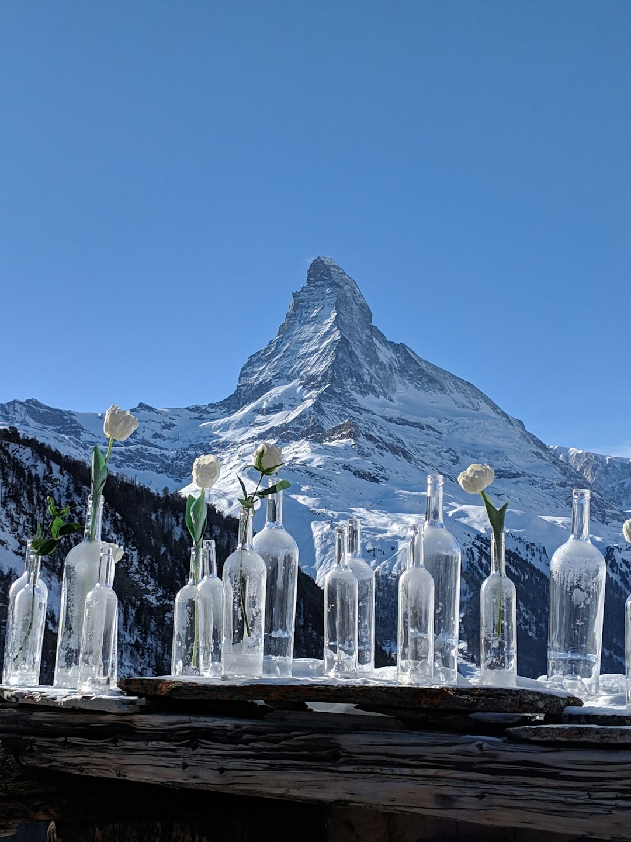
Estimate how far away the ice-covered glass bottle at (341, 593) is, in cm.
172.9
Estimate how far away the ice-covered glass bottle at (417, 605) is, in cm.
155.2
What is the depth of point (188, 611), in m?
1.982
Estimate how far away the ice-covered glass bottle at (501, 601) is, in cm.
159.7
